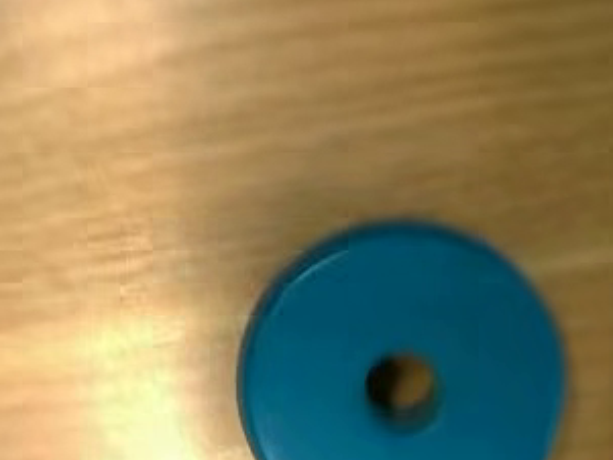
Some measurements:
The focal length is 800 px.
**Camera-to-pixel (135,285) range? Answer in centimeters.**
roughly 17.9cm

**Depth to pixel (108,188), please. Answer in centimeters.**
roughly 17.9cm

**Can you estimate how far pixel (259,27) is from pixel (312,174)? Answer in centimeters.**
roughly 3.4cm

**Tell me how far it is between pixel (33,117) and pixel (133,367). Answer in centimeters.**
roughly 6.0cm

